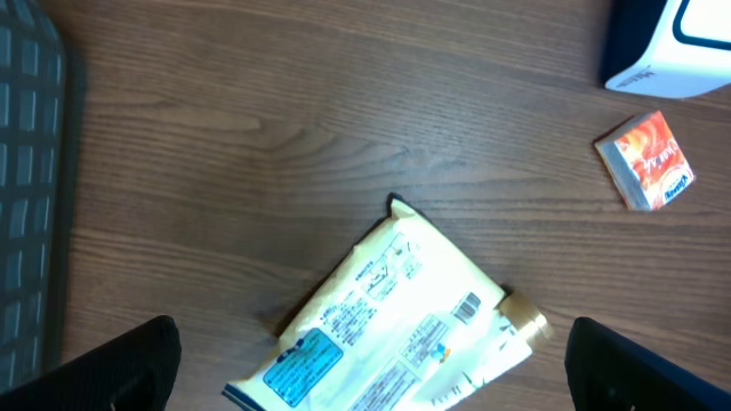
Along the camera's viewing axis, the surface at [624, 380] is 7cm out.
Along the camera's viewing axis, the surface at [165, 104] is 32cm out.
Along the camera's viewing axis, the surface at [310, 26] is 32cm out.
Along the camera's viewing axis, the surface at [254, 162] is 33cm out.
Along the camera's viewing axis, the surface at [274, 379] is 29cm out.
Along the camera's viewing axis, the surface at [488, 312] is 31cm out.
